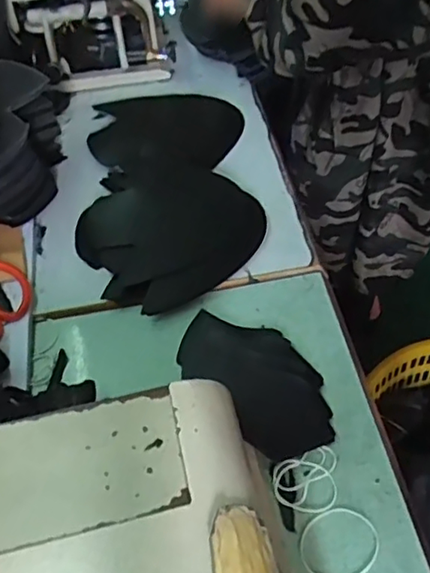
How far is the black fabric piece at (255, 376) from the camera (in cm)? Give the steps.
Edges: (197, 313), (329, 444)
Actual size ~ 18.7 cm
Size in the image = sqrt((329 - 197)**2 + (444 - 313)**2) = 186 px
Focal length ~ 590 px
Distance = focal length * actual size / size in the image = 590 * 18.7 / 186 = 59.3 cm
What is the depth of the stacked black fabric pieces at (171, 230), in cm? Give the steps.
Edges: (75, 233), (265, 233)
Actual size ~ 22.6 cm
Size in the image = 265 - 75 = 190 px
Distance = focal length * actual size / size in the image = 590 * 22.6 / 190 = 70.2 cm
